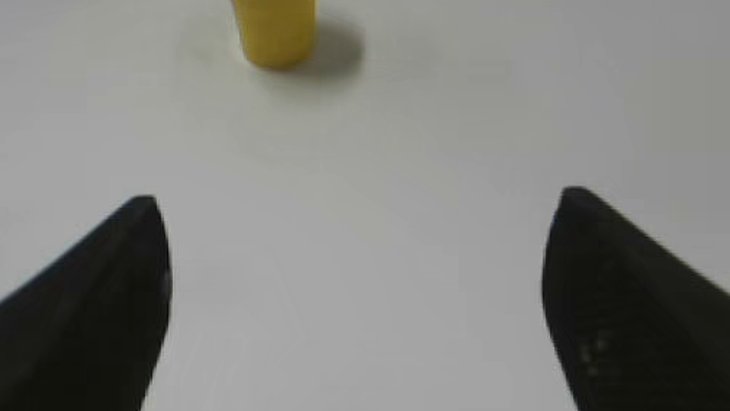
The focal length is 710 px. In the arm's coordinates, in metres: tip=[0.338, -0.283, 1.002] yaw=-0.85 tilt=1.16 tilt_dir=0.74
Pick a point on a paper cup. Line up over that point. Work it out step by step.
Paper cup: pixel (270, 0)
Spot straight below the gripper: below the image
Gap right in the image ≈ -0.052 m
Gap up in the image ≈ 0.256 m
Image right, in the arm's axes = (cos(yaw), sin(yaw)) = (cos(-0.85), sin(-0.85)) = (0.660, -0.751)
Image up, in the arm's axes = (-sin(yaw), cos(yaw)) = (0.751, 0.660)
Move = gap right × image right + gap up × image up = -0.052 × (0.660, -0.751) + 0.256 × (0.751, 0.660) = (0.158, 0.208) m
Goal = tip + move = (0.338, -0.283) + (0.158, 0.208) = (0.496, -0.075) m
Length of the move = √(0.158² + 0.208²) = 0.261 m
Lined up to begin with (within 0.02 m)? 0.261 ≥ 0.02, so no
